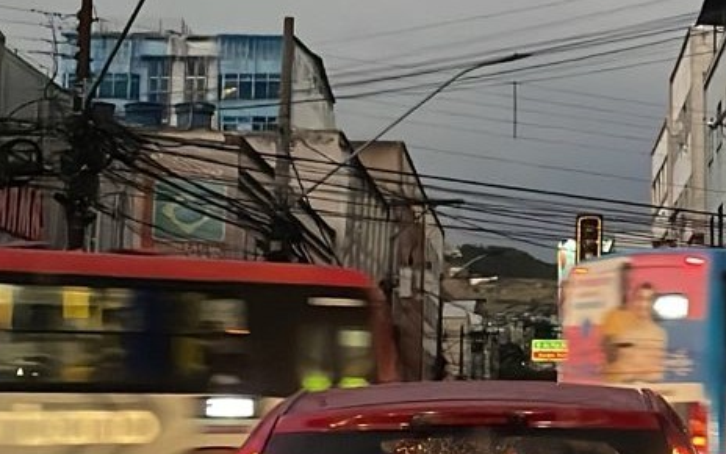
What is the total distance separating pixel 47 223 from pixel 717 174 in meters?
24.7

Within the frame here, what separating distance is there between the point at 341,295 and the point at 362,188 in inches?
2150

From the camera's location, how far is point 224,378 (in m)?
13.6

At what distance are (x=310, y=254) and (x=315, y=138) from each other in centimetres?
1016

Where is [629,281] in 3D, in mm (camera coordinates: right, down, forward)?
(2800, 568, 14600)

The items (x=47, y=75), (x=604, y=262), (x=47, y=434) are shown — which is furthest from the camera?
(x=47, y=75)

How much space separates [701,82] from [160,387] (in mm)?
41974

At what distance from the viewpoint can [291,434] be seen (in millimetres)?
3876

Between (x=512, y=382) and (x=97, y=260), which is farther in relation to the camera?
(x=97, y=260)

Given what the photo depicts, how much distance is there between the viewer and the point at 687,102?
5704 cm

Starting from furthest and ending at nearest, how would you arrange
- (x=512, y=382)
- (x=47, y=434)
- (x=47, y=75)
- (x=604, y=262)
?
(x=47, y=75), (x=604, y=262), (x=47, y=434), (x=512, y=382)

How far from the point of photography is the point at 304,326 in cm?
1404

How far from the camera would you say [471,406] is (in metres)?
3.86

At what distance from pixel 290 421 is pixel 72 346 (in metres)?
9.47

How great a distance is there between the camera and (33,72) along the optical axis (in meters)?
30.5

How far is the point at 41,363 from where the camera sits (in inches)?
508

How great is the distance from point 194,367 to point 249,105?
59.9 metres

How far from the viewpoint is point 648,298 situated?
14.4 m

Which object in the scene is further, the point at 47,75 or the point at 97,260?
the point at 47,75

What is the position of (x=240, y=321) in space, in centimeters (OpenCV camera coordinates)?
(-121, 94, 1382)

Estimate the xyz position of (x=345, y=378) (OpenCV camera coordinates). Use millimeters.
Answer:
(-180, 1523, 14034)

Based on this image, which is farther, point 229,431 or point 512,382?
point 229,431

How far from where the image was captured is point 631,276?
14.6 metres
